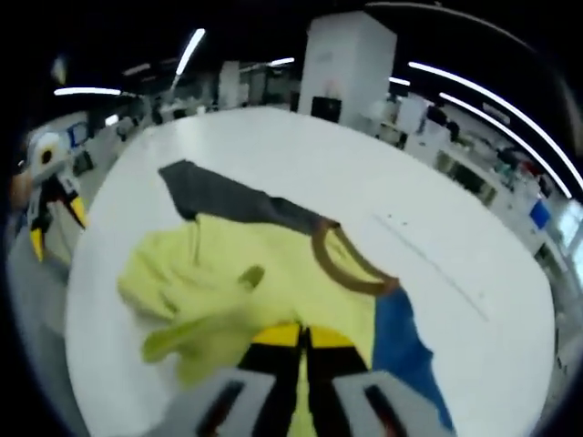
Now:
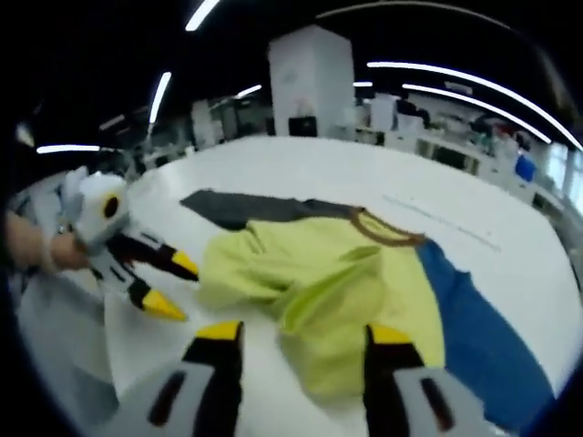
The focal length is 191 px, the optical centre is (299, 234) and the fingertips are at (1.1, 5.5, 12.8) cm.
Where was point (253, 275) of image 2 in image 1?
[158, 281]
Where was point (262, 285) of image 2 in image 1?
[159, 297]
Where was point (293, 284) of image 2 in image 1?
[181, 310]
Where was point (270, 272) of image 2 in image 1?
[170, 285]
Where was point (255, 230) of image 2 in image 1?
[200, 226]
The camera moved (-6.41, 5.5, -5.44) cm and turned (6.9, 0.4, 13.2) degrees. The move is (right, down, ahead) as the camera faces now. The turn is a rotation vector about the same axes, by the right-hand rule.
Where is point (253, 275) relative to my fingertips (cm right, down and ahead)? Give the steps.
Same point in image 1: (158, 281)
Lens distortion: too large to triangulate
Depth ~ 18.8 cm
Right of the camera ~ -4.7 cm
Down from the camera ~ 4.2 cm
From the fingertips = (right, down, depth) - fingertips = (-4.7, 4.2, 18.8) - (1.1, 5.5, 12.8) = (-5.8, -1.3, 6.0) cm
Would the fingertips close on that exact spot? no
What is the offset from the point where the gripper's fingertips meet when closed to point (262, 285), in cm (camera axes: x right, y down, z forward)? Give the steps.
Same point in image 1: (159, 297)
Lens distortion: too large to triangulate
Depth ~ 18.6 cm
Right of the camera ~ -3.8 cm
Down from the camera ~ 5.2 cm
From the fingertips = (right, down, depth) - fingertips = (-3.8, 5.2, 18.6) - (1.1, 5.5, 12.8) = (-4.9, -0.3, 5.8) cm
Would the fingertips close on that exact spot? no
